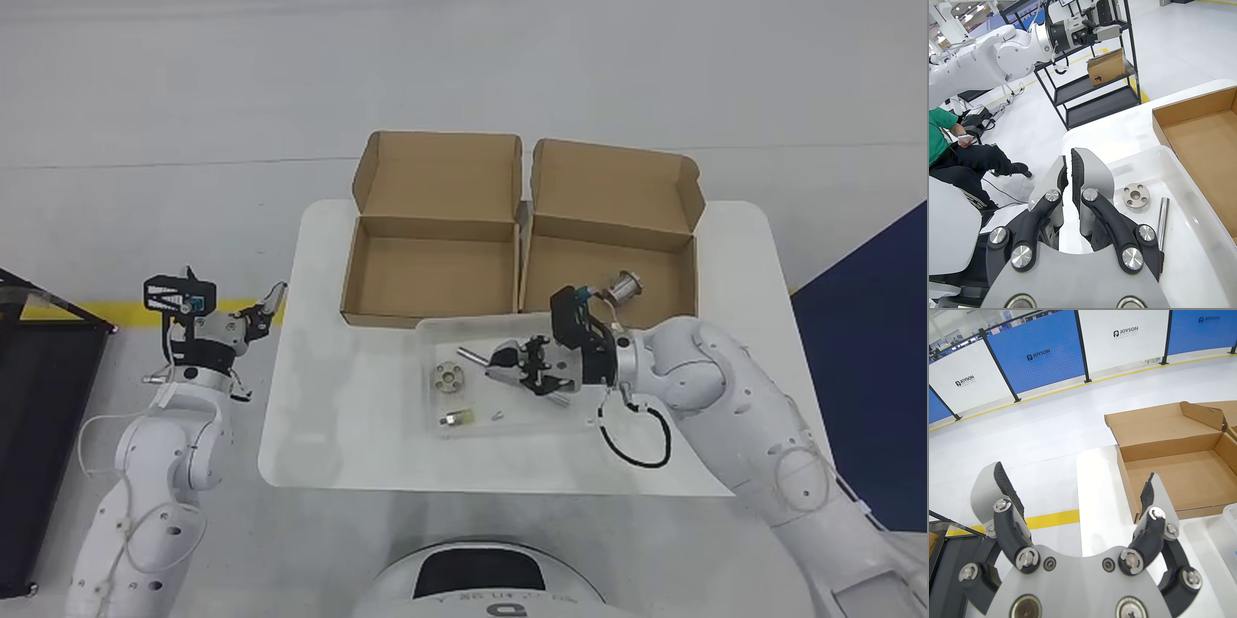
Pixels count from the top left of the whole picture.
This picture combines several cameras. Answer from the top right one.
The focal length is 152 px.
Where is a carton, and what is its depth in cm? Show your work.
Location: (1108, 66)
Opposite edges: (1088, 73), (1126, 61)
Apparent span = √((1126 − 1088)² + (73 − 61)²) = 40 px
Real span ≈ 30.9 cm
Depth = focal length × real span ÷ apparent span = 152 × 30.9 ÷ 40 = 117.4 cm
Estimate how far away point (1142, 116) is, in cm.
49.0
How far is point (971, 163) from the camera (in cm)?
82.6
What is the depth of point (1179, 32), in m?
2.189
